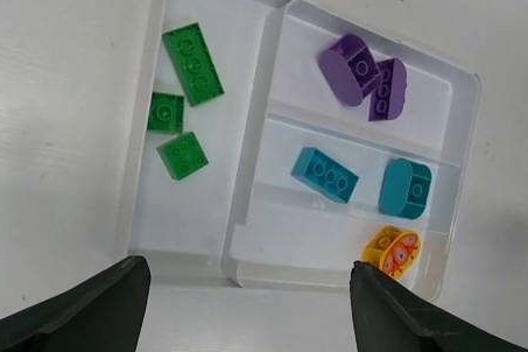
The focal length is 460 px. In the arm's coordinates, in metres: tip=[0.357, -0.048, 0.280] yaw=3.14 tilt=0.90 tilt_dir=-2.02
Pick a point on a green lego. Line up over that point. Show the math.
Green lego: at (187, 47)
Spot straight below the gripper: (103, 209)
Gap right in the picture ~ 0.070 m
Gap up in the picture ~ 0.138 m
Picture right, in the arm's axes = (cos(yaw), sin(yaw)) = (cos(3.14), sin(3.14)) = (-1.000, 0.002)
Picture up, in the arm's axes = (-sin(yaw), cos(yaw)) = (-0.002, -1.000)
Move = gap right * picture right + gap up * picture up = 0.070 * (-1.000, 0.002) + 0.138 * (-0.002, -1.000) = (-0.070, -0.138) m
Goal = tip + move = (0.357, -0.048) + (-0.070, -0.138) = (0.287, -0.186) m
Length of the move = sqrt((-0.070)**2 + (-0.138)**2) = 0.155 m
Lined up already (within 0.02 m)? 0.155 >= 0.02, so no
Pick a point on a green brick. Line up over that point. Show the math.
Green brick: at (182, 154)
Spot straight below the gripper: (103, 209)
Gap right in the picture ~ 0.062 m
Gap up in the picture ~ 0.047 m
Picture right, in the arm's axes = (cos(yaw), sin(yaw)) = (cos(3.14), sin(3.14)) = (-1.000, 0.002)
Picture up, in the arm's axes = (-sin(yaw), cos(yaw)) = (-0.002, -1.000)
Move = gap right * picture right + gap up * picture up = 0.062 * (-1.000, 0.002) + 0.047 * (-0.002, -1.000) = (-0.062, -0.047) m
Goal = tip + move = (0.357, -0.048) + (-0.062, -0.047) = (0.295, -0.095) m
Length of the move = sqrt((-0.062)**2 + (-0.047)**2) = 0.078 m
Lined up already (within 0.02 m)? 0.078 >= 0.02, so no
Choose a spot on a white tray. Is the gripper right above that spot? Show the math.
White tray: at (241, 224)
Spot straight below the gripper: (103, 209)
Gap right in the picture ~ 0.122 m
Gap up in the picture ~ -0.017 m
Picture right, in the arm's axes = (cos(yaw), sin(yaw)) = (cos(3.14), sin(3.14)) = (-1.000, 0.002)
Picture up, in the arm's axes = (-sin(yaw), cos(yaw)) = (-0.002, -1.000)
Move = gap right * picture right + gap up * picture up = 0.122 * (-1.000, 0.002) + (-0.017) * (-0.002, -1.000) = (-0.122, 0.017) m
Goal = tip + move = (0.357, -0.048) + (-0.122, 0.017) = (0.235, -0.031) m
Length of the move = sqrt((-0.122)**2 + 0.017**2) = 0.123 m
Lined up (within 0.02 m)? 0.123 >= 0.02, so no
